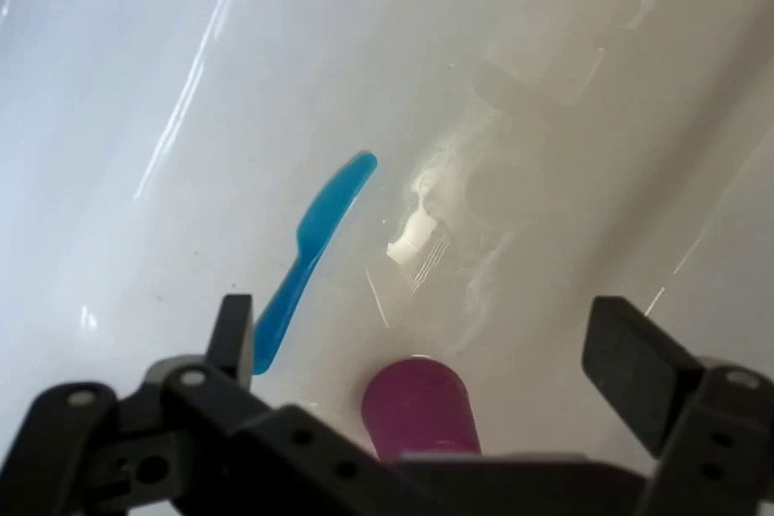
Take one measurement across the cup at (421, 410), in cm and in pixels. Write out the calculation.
True span ≈ 7.1 cm
Endpoints: (363, 423), (469, 400)
Span in the image = √((469 − 363)² + (423 − 400)²) = 108 px
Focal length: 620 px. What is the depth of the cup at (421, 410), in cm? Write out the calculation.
Distance from the camera = focal length × true span / span in the image = 620 × 7.1 / 108 = 40.8 cm
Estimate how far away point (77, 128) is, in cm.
35.1
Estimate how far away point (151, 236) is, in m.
0.399
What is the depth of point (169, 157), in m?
0.385
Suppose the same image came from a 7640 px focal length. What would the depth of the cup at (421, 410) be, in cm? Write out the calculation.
Distance from the camera = focal length × true span / span in the image = 7640 × 7.1 / 108 = 502.3 cm
